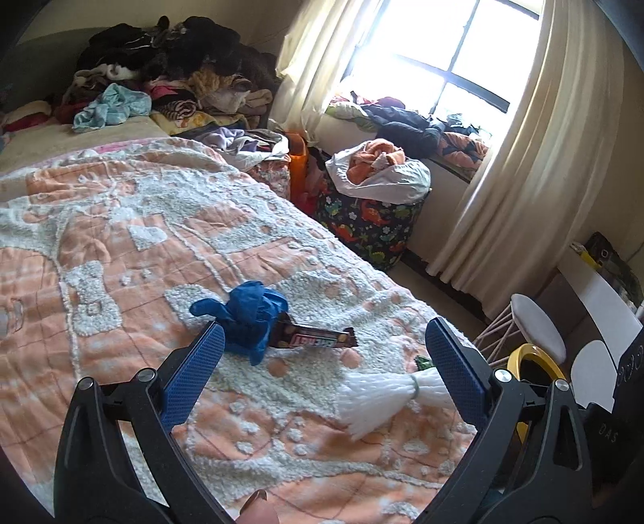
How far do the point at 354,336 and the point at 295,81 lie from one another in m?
1.718

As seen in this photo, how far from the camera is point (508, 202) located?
945mm

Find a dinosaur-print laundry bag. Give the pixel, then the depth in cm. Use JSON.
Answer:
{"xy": [362, 226], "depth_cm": 111.1}

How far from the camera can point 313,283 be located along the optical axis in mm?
279

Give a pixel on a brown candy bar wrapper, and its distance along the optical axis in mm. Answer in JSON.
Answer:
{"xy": [318, 341], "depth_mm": 205}

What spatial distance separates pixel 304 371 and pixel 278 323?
1.85 inches

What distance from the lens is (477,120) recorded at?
1513mm

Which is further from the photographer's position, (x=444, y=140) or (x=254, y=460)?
(x=444, y=140)

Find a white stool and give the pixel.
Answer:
(537, 325)

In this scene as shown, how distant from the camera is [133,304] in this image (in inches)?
6.62

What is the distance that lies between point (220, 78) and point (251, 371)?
154.5cm

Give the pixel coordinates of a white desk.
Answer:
(600,298)

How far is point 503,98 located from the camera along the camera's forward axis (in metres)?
1.288

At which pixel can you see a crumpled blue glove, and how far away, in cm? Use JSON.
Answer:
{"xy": [248, 317], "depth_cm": 18.8}

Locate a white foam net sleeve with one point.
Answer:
(387, 397)

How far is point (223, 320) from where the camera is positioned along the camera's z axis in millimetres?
183

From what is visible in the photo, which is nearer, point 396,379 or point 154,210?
point 396,379

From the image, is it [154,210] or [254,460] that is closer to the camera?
[254,460]

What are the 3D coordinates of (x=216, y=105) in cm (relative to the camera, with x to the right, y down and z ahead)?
(-63.9, -92.1, 120.4)

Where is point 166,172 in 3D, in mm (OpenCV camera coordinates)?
(-291, -159, 381)

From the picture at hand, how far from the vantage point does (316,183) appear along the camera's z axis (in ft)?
4.941

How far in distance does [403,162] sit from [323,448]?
1.138 m

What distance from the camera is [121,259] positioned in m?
0.197
